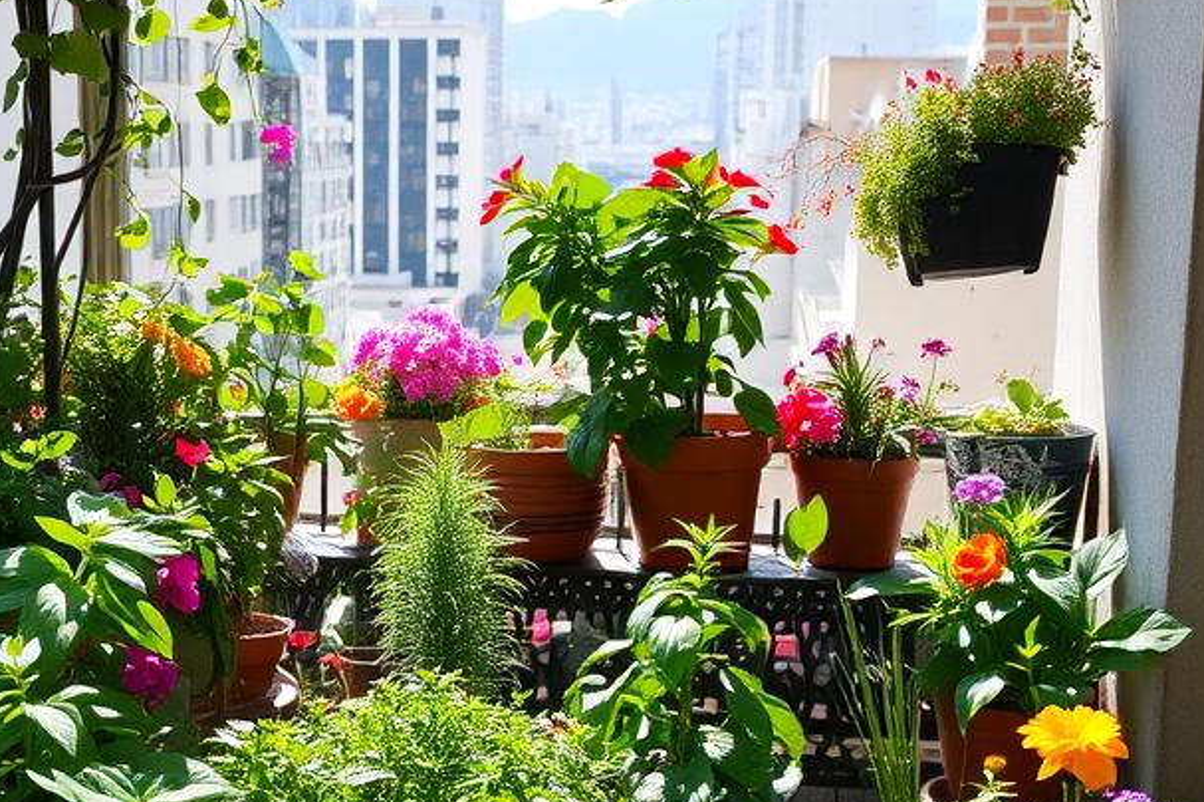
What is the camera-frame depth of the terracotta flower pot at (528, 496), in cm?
340.6
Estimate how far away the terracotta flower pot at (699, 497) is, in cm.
333.4
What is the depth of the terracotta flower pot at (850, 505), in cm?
338.9
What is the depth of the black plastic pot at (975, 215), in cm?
346.1
